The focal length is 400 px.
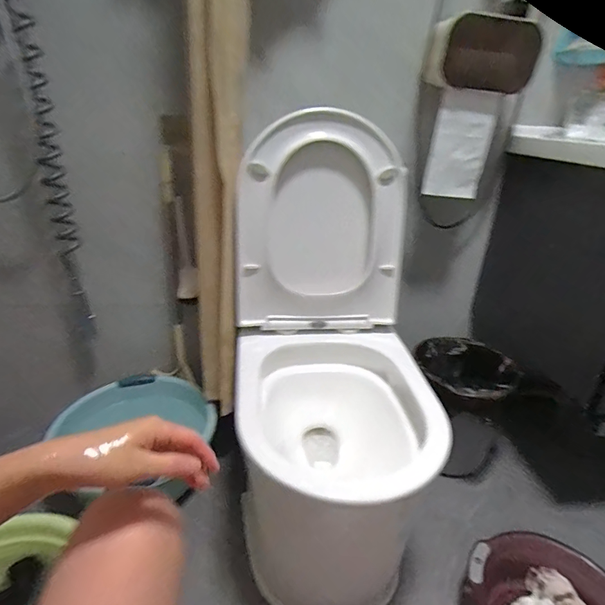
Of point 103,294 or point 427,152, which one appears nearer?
point 427,152

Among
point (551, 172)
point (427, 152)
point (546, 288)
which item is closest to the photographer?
point (427, 152)

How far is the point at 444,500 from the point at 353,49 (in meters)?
1.063

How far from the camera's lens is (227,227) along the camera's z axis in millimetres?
787

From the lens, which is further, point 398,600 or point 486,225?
point 486,225

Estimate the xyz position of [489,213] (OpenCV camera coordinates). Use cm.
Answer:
(50.9, -24.3, 107.8)

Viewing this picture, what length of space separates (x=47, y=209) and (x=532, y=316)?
1.313 meters

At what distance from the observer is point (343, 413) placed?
2.894 ft

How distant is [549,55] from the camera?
2.913 feet

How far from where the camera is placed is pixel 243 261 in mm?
821

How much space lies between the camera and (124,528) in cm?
37.9

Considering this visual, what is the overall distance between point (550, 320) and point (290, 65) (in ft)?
3.115

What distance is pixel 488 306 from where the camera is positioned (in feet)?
3.966

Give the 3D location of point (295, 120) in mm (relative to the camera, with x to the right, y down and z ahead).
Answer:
(-14, -356, 774)

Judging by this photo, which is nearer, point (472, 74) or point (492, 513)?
point (472, 74)

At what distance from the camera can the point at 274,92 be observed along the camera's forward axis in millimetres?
859

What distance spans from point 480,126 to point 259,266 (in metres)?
0.581

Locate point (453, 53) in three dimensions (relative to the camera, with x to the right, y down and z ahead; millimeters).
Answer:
(301, -496, 787)

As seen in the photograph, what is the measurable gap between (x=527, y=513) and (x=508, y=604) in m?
0.267

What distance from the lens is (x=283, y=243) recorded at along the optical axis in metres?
0.830

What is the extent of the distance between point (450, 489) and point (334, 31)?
1.091m

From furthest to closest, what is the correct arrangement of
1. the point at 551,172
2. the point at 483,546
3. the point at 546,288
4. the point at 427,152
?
the point at 546,288 > the point at 551,172 > the point at 427,152 > the point at 483,546

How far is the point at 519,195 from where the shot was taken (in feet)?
3.469
